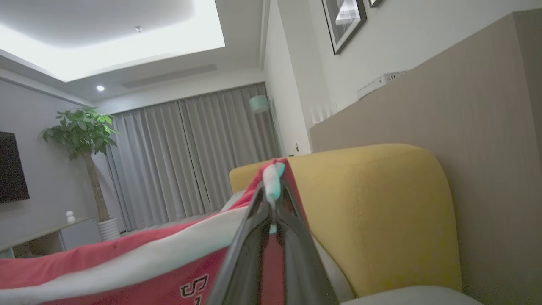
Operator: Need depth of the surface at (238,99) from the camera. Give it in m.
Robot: Roughly 3.741 m.
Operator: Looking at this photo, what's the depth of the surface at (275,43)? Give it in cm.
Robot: Roughly 228.8 cm.
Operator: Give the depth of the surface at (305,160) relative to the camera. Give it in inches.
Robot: Roughly 45.3 in.
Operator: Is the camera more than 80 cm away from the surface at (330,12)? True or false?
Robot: True.
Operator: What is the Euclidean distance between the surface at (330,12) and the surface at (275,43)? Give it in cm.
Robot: Roughly 96.6 cm.
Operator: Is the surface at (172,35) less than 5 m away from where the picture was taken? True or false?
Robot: True.
